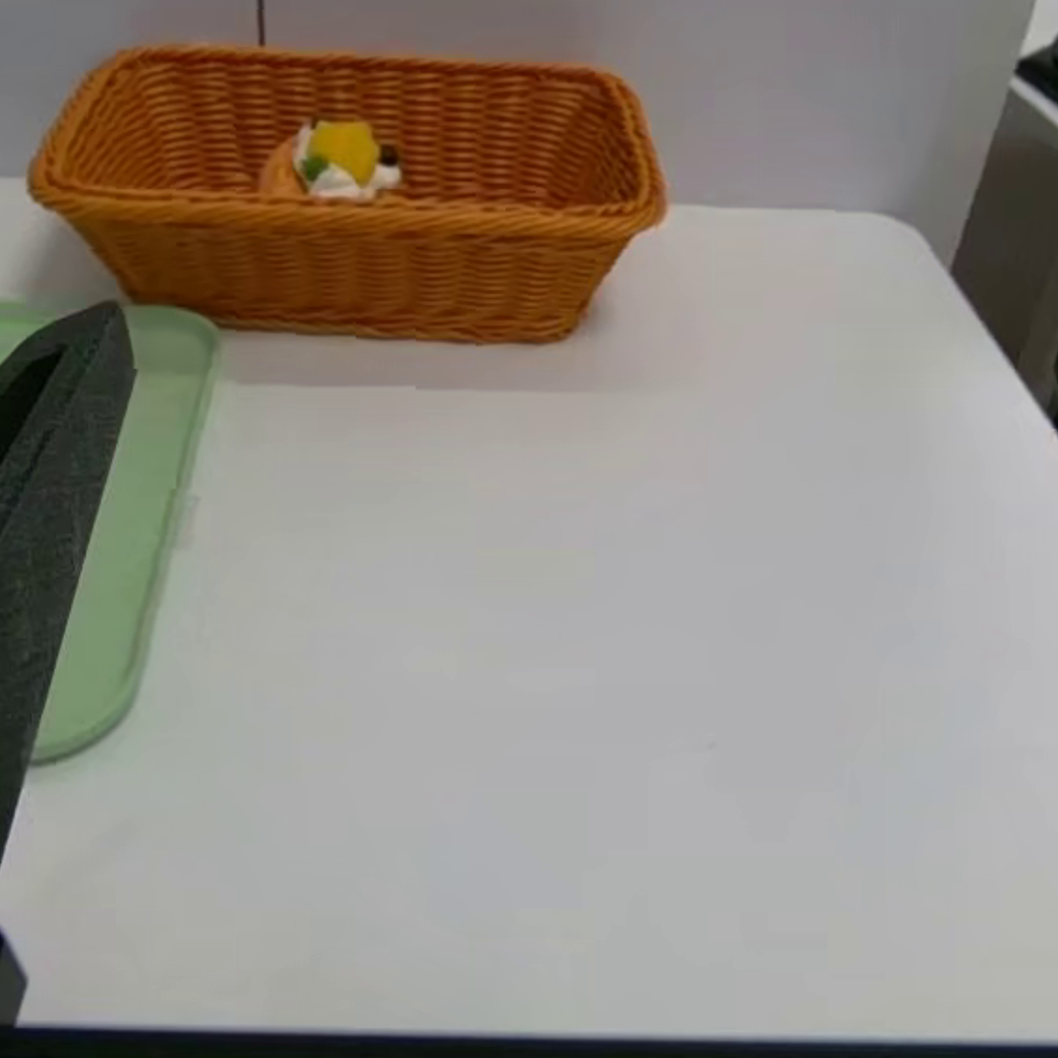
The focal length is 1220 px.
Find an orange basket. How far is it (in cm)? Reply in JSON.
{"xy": [463, 259], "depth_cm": 55.7}
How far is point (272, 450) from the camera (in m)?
0.533
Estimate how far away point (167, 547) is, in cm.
47.5
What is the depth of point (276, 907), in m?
0.360
